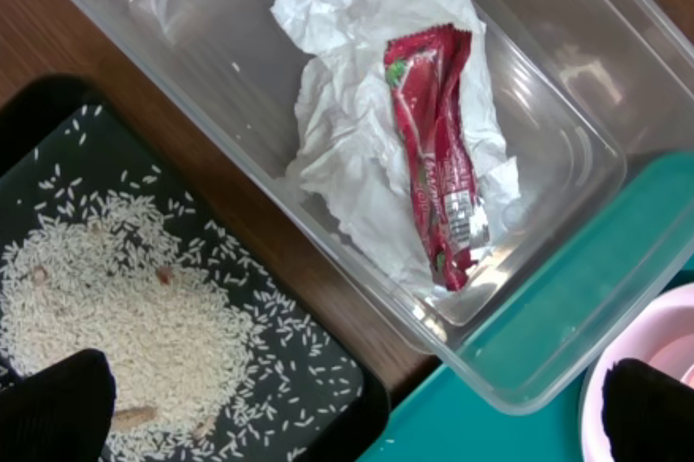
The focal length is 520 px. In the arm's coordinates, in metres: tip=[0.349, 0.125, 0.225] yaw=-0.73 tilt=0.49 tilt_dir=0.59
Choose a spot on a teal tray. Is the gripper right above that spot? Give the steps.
Teal tray: pixel (449, 440)
Spot straight below the gripper: (312, 256)
Offset right in the image ≈ 0.089 m
Offset up in the image ≈ -0.119 m
Image right, in the arm's axes = (cos(yaw), sin(yaw)) = (cos(-0.73), sin(-0.73)) = (0.745, -0.667)
Image up, in the arm's axes = (-sin(yaw), cos(yaw)) = (0.667, 0.745)
Move = offset right · image right + offset up · image up = 0.089 · (0.745, -0.667) + (-0.119) · (0.667, 0.745) = (-0.013, -0.148) m
New position = tip + move = (0.349, 0.125) + (-0.013, -0.148) = (0.336, -0.023) m
Distance to move = √((-0.013)² + (-0.148)²) = 0.149 m
Lined up (within 0.02 m)? 0.149 ≥ 0.02, so no
